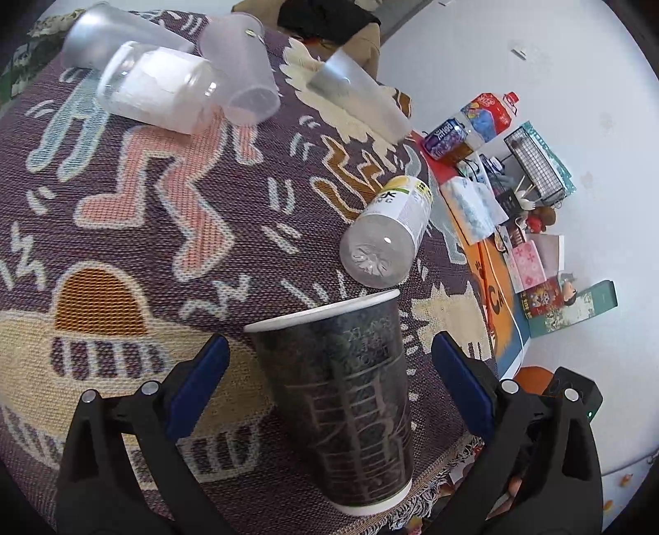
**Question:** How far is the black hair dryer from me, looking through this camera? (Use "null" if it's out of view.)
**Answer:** null

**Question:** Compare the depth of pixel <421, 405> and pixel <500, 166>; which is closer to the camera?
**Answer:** Pixel <421, 405>.

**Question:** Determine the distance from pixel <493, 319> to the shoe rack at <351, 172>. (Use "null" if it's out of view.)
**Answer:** null

